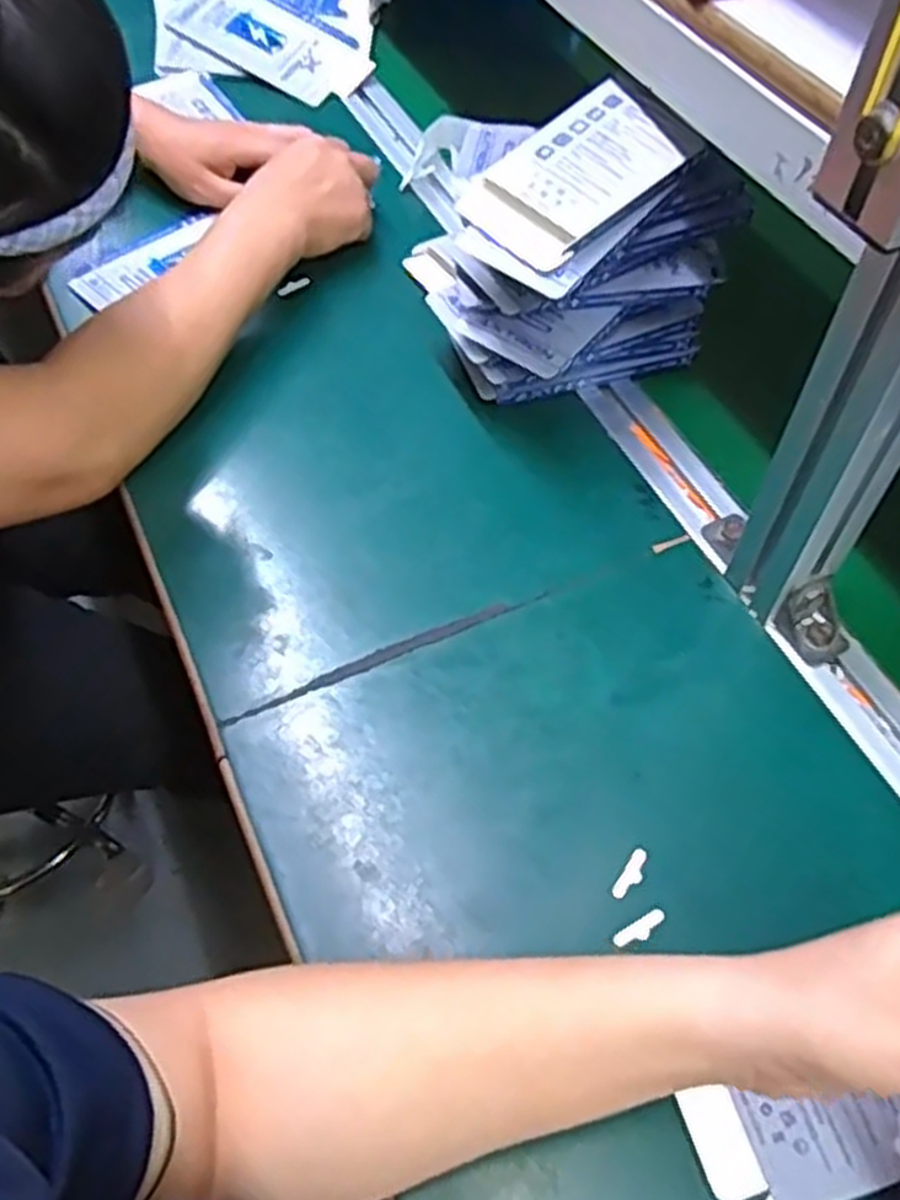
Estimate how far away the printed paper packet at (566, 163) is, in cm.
53.2
